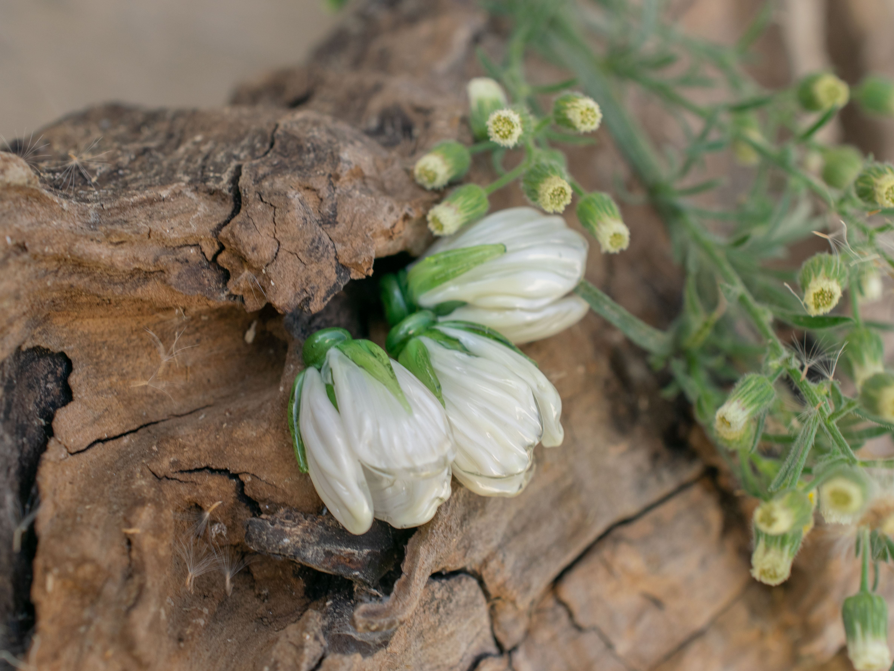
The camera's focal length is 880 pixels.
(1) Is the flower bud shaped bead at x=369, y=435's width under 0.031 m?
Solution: Yes
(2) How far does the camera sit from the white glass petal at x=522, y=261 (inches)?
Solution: ~3.4 in
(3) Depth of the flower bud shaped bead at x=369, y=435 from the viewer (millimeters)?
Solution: ~76 mm
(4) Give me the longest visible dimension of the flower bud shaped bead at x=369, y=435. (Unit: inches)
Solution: ~0.7 in
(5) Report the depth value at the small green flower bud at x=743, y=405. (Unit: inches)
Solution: ~3.2 in
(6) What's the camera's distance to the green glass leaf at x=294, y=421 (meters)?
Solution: ~0.080 m
